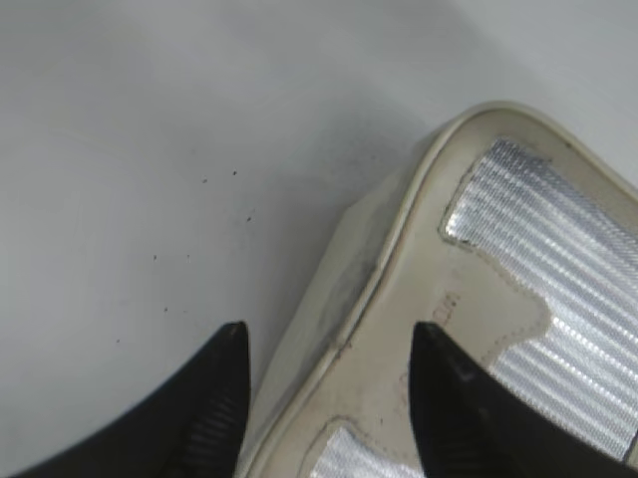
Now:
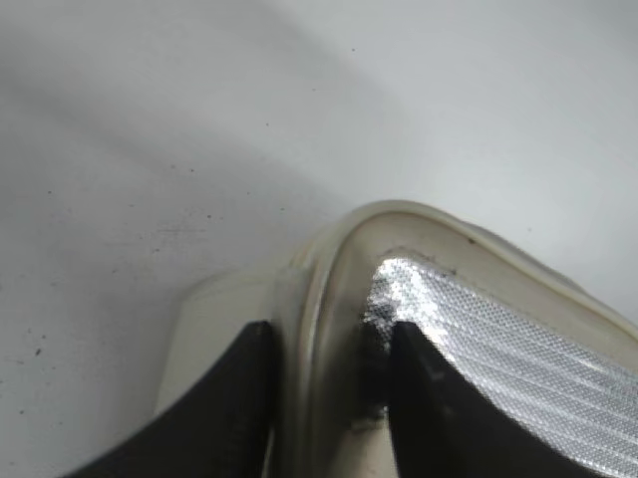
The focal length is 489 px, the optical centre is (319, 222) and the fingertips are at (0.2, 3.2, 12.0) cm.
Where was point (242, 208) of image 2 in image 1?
[393, 150]
